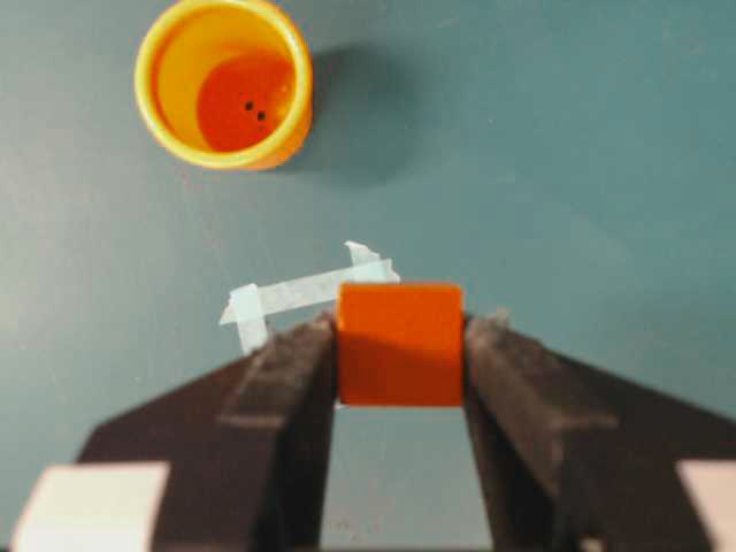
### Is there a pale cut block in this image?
no

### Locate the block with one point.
column 399, row 343

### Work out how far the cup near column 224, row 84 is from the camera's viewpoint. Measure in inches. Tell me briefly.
About 9.9 inches.

